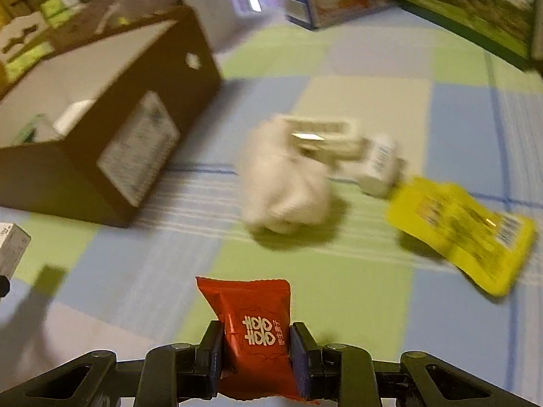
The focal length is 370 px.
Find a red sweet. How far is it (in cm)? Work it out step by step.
Position in the image: (253, 310)
Edges: (243, 281), (253, 398)
Apparent size = √((253 - 243)² + (398 - 281)²) = 117 px
True size ≈ 4.6 cm
Depth = focal length · true size / apparent size = 370 · 4.6 / 117 = 14.5 cm
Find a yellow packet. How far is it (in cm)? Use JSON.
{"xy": [488, 244], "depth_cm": 21.7}
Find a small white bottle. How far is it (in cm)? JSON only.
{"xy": [377, 174], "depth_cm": 26.6}
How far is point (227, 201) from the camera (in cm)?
32.4
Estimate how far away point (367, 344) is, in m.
0.216
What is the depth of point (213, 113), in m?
0.418
